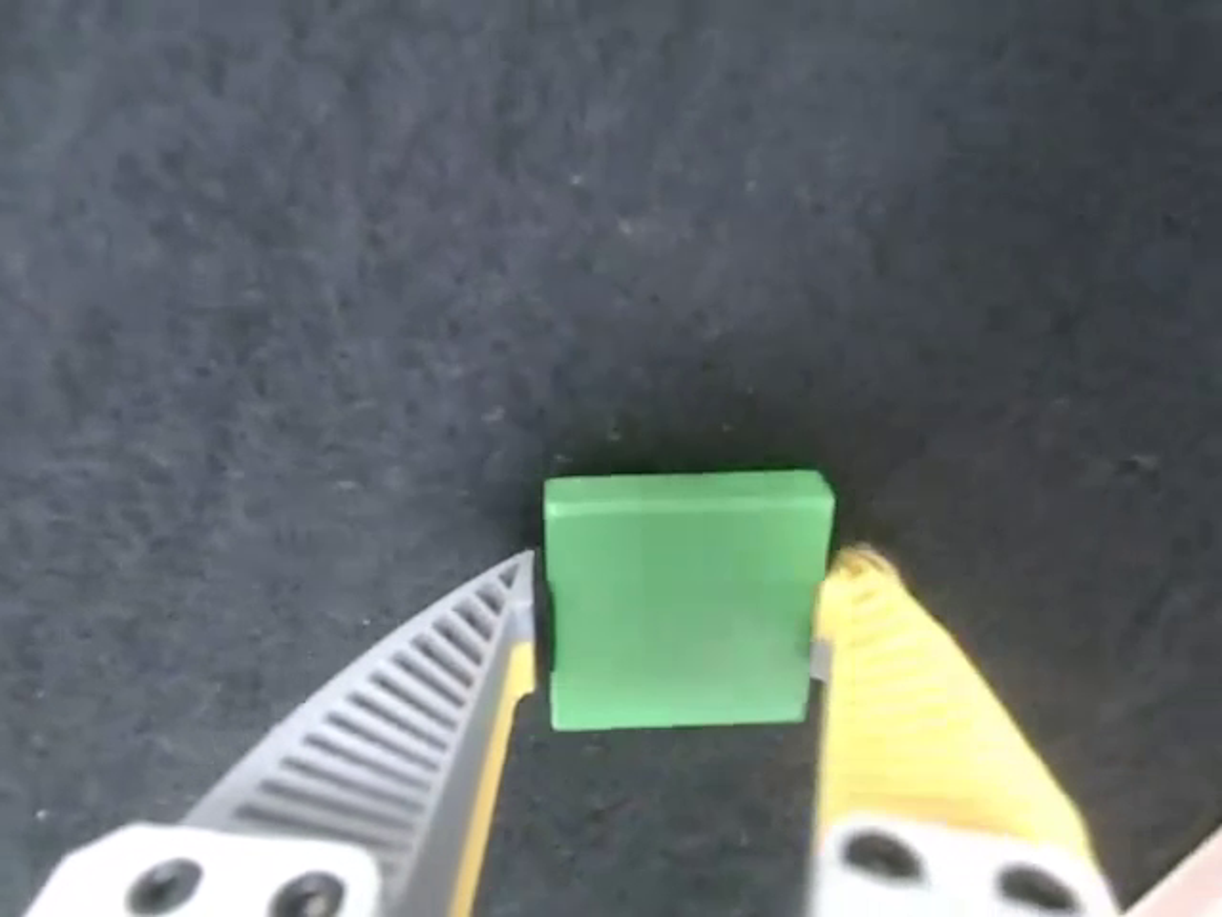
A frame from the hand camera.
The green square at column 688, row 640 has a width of 3 centimetres.
